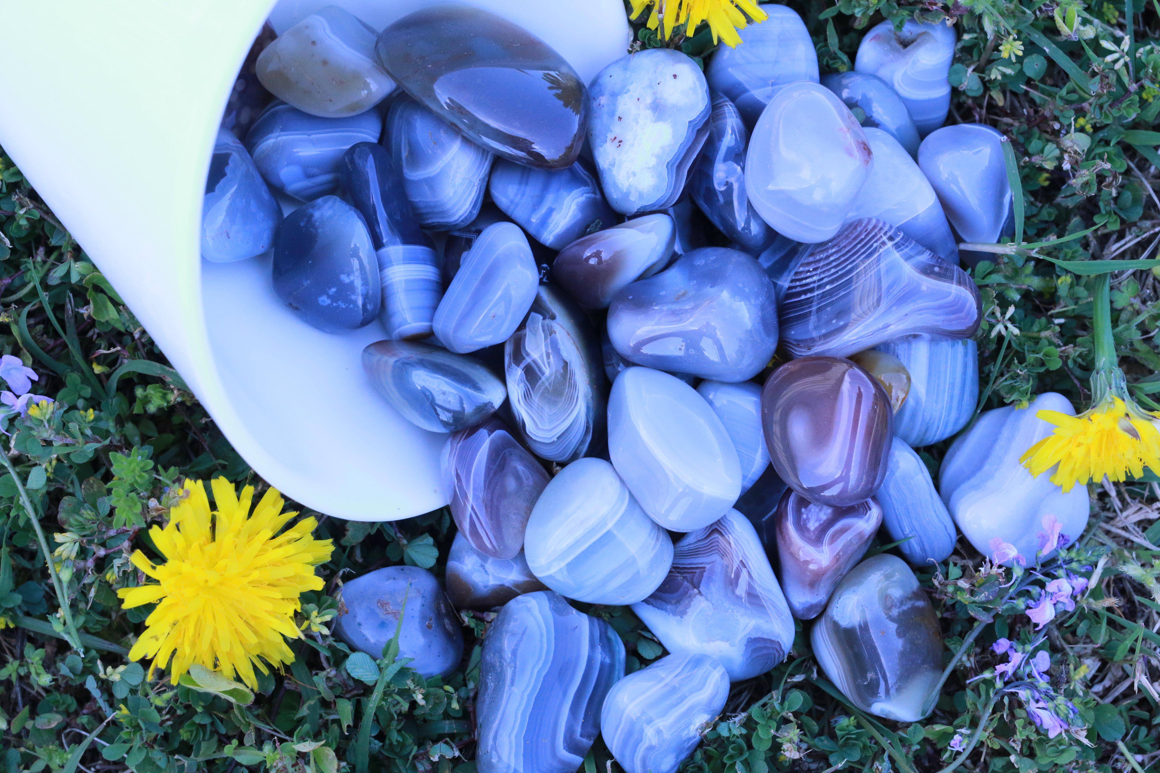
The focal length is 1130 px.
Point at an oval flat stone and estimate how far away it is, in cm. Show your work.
Pixel: (698, 316)
Opposite edges: (608, 325), (776, 311)
Apparent size = √((776 - 608)² + (325 - 311)²) = 169 px
Actual size ≈ 2.6 cm
Depth = focal length × actual size / apparent size = 1130 × 2.6 / 169 = 17.4 cm
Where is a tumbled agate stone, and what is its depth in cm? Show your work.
Pixel: (874, 293)
Opposite edges: (781, 300), (973, 286)
Apparent size = √((973 - 781)² + (300 - 286)²) = 193 px
Actual size ≈ 3.0 cm
Depth = focal length × actual size / apparent size = 1130 × 3.0 / 193 = 17.6 cm
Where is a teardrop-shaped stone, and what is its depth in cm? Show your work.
Pixel: (490, 82)
Opposite edges: (392, 24), (582, 138)
Apparent size = √((582 - 392)² + (138 - 24)²) = 222 px
Actual size ≈ 3.3 cm
Depth = focal length × actual size / apparent size = 1130 × 3.3 / 222 = 16.8 cm
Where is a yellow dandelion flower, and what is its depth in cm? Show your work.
Pixel: (226, 584)
Opposite edges: (150, 672), (282, 501)
Apparent size = √((282 - 150)² + (672 - 501)²) = 216 px
Actual size ≈ 3.0 cm
Depth = focal length × actual size / apparent size = 1130 × 3.0 / 216 = 15.7 cm
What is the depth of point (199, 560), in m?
0.151
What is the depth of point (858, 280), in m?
0.176
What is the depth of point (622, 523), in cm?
17.0
